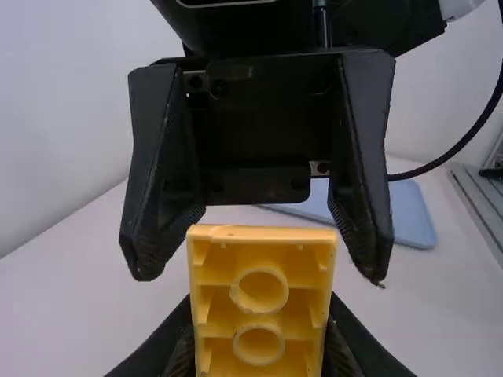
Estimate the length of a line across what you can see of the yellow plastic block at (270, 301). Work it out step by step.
Physical size ≈ 3.2 cm
Edges: (191, 301), (328, 301)
Size in pixels = 328 − 191 = 137 px
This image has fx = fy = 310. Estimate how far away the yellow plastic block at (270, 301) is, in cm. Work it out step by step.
Distance from the camera = focal length × physical size / size in pixels = 310 × 3.2 / 137 = 7.2 cm
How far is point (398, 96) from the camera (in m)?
0.815
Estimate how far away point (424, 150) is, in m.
0.856
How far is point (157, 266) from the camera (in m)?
0.087
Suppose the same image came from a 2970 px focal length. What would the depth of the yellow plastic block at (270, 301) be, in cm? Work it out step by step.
Distance from the camera = focal length × physical size / size in pixels = 2970 × 3.2 / 137 = 69.4 cm
